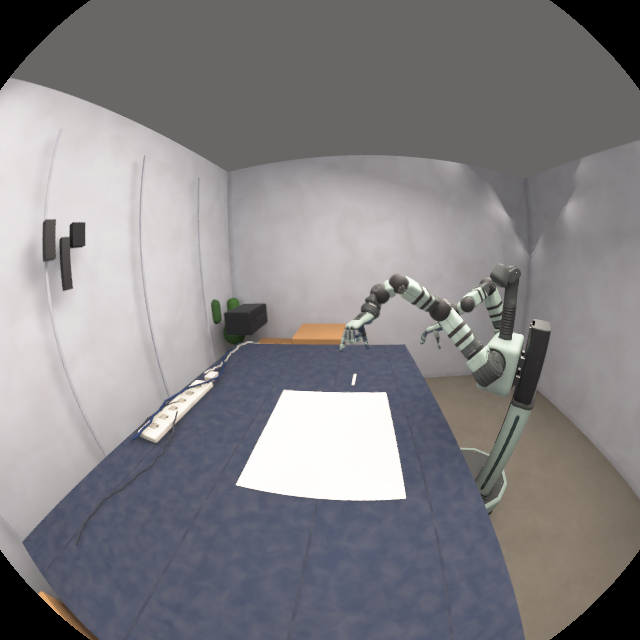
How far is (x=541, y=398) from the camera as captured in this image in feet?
5.701

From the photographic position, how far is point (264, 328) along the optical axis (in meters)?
2.730

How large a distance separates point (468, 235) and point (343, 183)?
1481mm

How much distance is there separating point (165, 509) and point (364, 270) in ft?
8.006

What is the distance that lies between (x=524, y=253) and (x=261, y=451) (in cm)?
328.5

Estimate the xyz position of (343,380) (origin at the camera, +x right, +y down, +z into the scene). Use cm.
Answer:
(12.9, 33.1, 126.9)

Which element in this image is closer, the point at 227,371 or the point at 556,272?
the point at 227,371

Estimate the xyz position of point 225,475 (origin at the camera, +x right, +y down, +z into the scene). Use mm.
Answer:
(-313, 515, 626)

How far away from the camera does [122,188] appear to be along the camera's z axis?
981 millimetres

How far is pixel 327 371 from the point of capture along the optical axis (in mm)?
1384

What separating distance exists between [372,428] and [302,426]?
0.282 m

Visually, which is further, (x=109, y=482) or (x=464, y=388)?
(x=464, y=388)

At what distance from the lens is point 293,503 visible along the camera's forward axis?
0.539m

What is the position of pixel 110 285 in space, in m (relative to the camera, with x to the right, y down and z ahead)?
(-1.260, -0.207, 1.026)

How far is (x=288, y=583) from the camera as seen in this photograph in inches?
11.44

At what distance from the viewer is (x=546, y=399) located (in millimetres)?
1691

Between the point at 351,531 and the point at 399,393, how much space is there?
75.1cm

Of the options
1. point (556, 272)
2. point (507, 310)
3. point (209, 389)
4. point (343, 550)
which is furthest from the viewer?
point (556, 272)

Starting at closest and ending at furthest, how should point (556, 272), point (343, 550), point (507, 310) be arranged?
1. point (343, 550)
2. point (507, 310)
3. point (556, 272)

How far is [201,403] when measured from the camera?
1.040 meters

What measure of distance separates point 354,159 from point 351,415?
2429 mm

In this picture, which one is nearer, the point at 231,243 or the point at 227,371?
the point at 227,371

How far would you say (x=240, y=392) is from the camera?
3.808 feet
